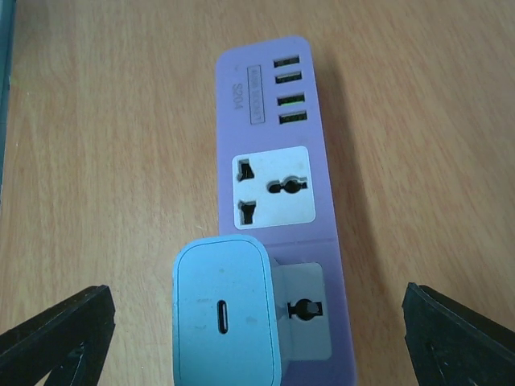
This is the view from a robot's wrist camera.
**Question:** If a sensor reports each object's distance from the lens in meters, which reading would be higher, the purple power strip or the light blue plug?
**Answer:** the purple power strip

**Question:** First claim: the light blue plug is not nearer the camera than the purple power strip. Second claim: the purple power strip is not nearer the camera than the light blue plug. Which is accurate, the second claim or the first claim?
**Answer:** the second claim

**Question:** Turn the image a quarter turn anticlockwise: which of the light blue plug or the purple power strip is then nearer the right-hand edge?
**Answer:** the light blue plug

